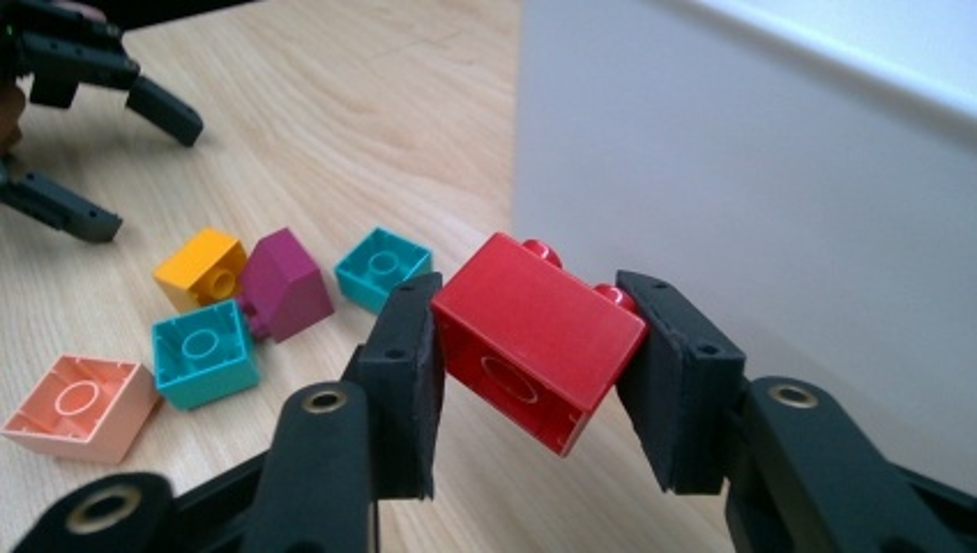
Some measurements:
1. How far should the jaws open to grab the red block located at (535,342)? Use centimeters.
That'd be about 3.2 centimeters.
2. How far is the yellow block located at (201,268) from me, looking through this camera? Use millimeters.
About 206 millimeters from the camera.
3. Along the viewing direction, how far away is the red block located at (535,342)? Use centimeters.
The red block located at (535,342) sits about 8.4 centimeters away.
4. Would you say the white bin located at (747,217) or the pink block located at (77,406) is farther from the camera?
I'd go with the pink block.
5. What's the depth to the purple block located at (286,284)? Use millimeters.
201 millimeters, roughly.
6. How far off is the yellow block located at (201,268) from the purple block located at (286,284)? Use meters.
Around 0.039 meters, point to point.
